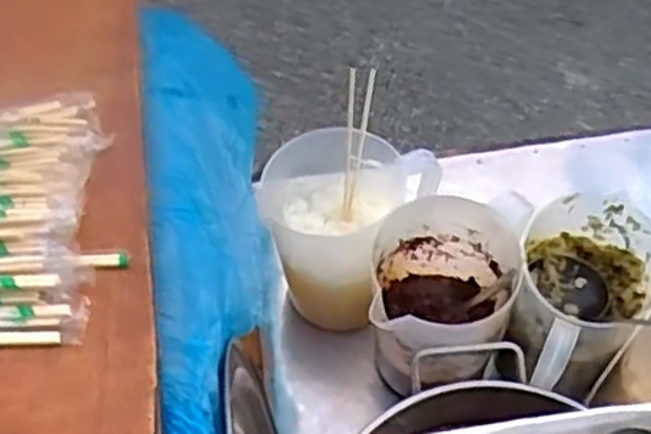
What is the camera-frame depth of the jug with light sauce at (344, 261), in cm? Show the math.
Opposite edges: (383, 138), (294, 308)
Real size parallel to the image plane ≈ 19.6 cm
Apparent size = √((383 − 294)² + (308 − 138)²) = 192 px
Focal length ≈ 830 px
Distance = focal length × real size / apparent size = 830 × 19.6 / 192 = 84.7 cm
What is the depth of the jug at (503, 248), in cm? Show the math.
Opposite edges: (448, 195), (448, 382)
Real size parallel to the image plane ≈ 18.4 cm
Apparent size = 382 − 195 = 187 px
Distance = focal length × real size / apparent size = 830 × 18.4 / 187 = 81.7 cm
